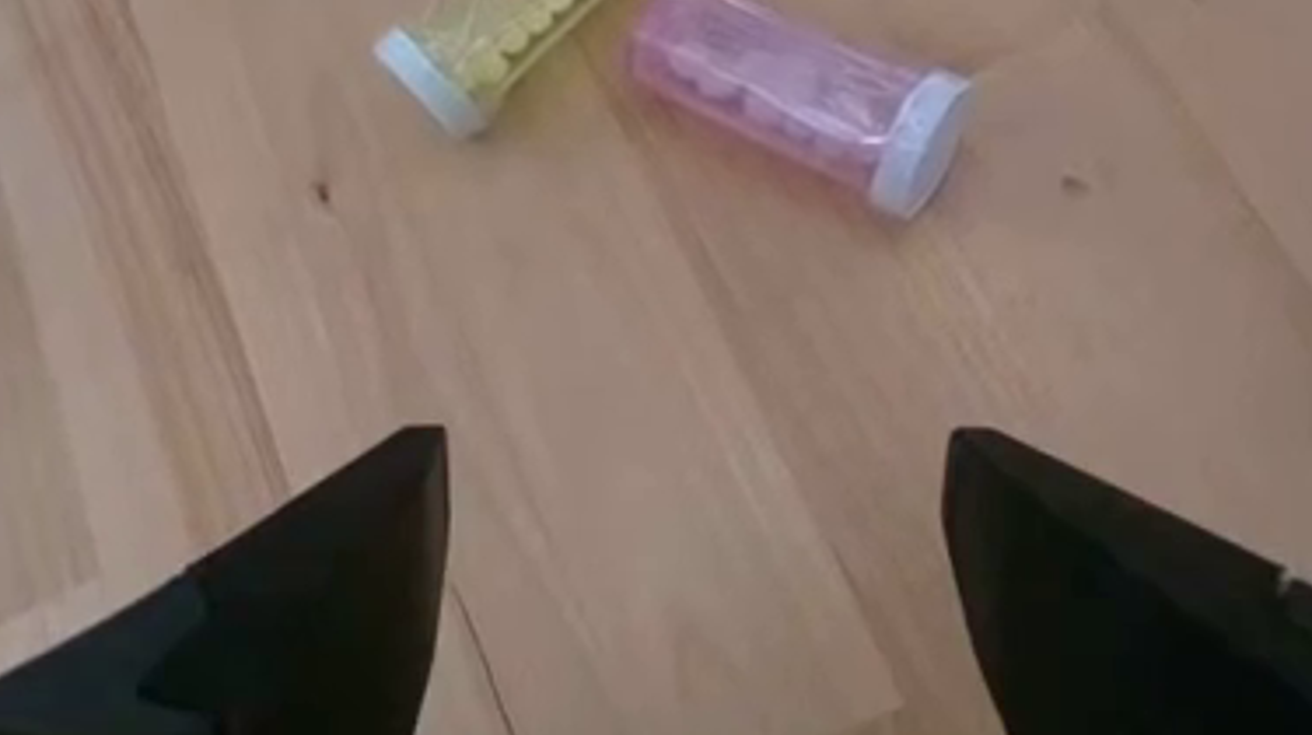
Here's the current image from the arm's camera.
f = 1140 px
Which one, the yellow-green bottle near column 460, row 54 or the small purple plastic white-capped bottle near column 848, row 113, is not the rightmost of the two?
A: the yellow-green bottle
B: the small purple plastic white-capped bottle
A

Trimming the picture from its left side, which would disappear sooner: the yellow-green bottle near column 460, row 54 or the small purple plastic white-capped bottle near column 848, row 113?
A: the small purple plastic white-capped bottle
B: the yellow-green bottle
B

